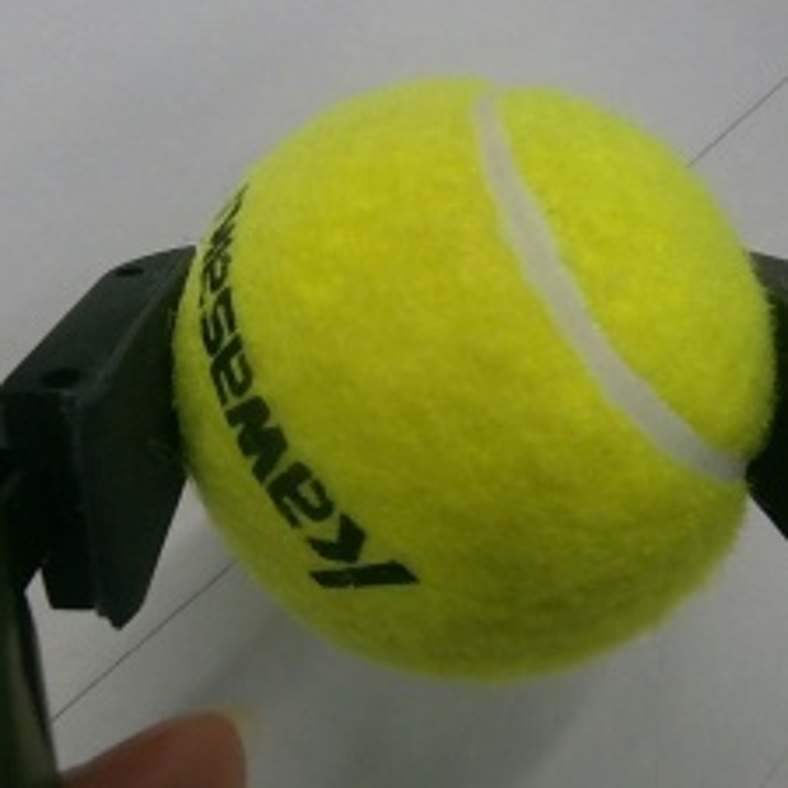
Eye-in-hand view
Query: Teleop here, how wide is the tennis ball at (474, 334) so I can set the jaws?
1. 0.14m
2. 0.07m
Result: 2
